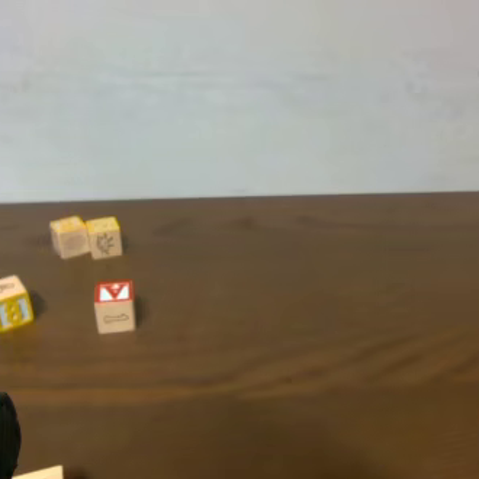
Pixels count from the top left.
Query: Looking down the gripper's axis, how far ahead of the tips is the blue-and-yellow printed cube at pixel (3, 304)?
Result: About 24.5 centimetres
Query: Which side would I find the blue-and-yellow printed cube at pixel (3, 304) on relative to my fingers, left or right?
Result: Left
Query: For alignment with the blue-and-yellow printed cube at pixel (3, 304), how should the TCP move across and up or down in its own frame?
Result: 18.7 centimetres to the left and 11.2 centimetres down
